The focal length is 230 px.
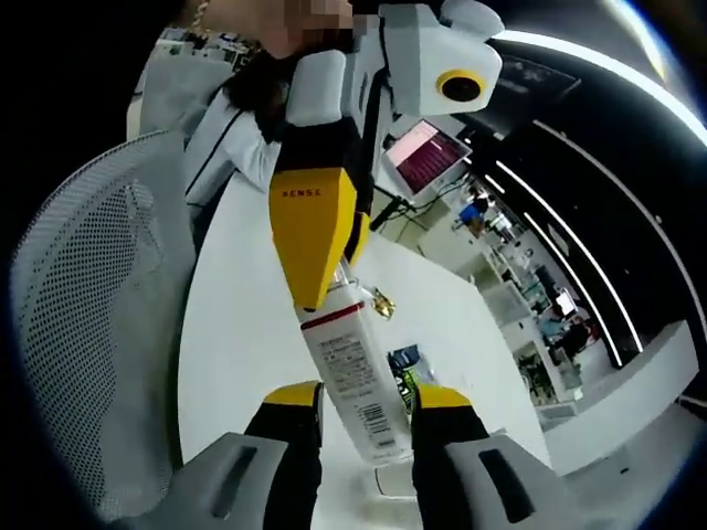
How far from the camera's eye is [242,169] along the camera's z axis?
1.296 ft

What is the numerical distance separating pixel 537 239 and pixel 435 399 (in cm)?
651.5

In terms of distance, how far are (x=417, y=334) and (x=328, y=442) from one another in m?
0.323

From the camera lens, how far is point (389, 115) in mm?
122

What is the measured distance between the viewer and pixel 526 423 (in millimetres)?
600

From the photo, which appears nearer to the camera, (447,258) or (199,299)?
(199,299)

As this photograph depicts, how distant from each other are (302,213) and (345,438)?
0.930 feet

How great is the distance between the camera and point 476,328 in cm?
78.4

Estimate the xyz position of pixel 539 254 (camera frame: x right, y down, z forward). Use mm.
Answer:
(4418, -532, 4795)

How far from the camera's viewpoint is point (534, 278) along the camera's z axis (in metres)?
4.854

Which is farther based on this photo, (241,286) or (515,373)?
(515,373)

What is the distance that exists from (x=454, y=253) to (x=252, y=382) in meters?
2.873

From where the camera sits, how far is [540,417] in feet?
4.027

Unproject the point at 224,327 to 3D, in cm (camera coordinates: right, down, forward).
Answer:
(-17.0, 6.2, 23.6)

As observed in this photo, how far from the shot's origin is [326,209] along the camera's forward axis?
0.067 metres

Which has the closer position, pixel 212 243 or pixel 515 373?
pixel 212 243

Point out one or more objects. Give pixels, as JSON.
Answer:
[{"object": "mesh chair", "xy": [88, 331]}, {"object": "white jacket", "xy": [238, 133]}]

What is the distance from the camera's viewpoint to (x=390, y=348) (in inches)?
16.22
